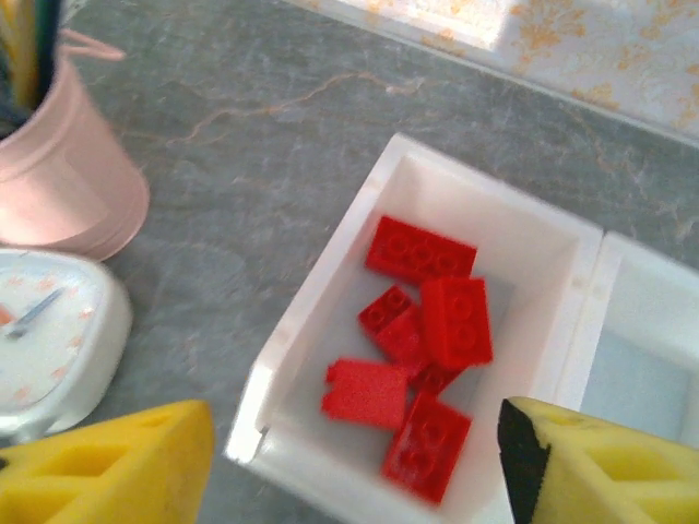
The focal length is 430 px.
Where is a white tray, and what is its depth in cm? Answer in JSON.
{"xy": [537, 261], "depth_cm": 24.9}
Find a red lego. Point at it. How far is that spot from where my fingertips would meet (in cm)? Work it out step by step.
Where the fingertips would meet: at (349, 422), depth: about 9.4 cm
Red lego: at (423, 452), depth: about 22.3 cm
Forward = object depth - fingertip depth = 22.3 - 9.4 = 12.9 cm
Right of the fingertips: about 4.0 cm
Down from the fingertips: about 6.4 cm
Distance = sqrt(forward^2 + right^2 + down^2) = sqrt(12.9^2 + 4.0^2 + 6.4^2) = 14.9 cm
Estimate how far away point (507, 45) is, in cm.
36.5
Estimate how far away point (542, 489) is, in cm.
7.3
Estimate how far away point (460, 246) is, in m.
0.266
